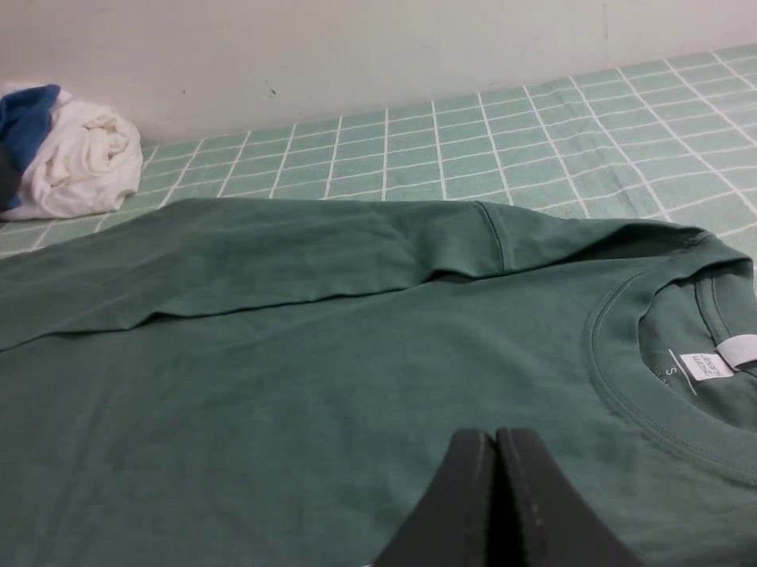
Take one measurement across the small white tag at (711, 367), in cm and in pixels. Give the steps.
Actual size: about 2.0 cm
Edge pixels: (687, 367), (729, 367)
Size in the image = 729 - 687 = 42 px
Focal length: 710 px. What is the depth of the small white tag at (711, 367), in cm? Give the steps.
Distance from the camera = focal length * actual size / size in the image = 710 * 2.0 / 42 = 33.8 cm
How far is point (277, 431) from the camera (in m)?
0.353
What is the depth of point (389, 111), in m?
0.743
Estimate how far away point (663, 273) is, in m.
0.412
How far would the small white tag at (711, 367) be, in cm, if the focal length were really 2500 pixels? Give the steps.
Distance from the camera = focal length * actual size / size in the image = 2500 * 2.0 / 42 = 119.0 cm
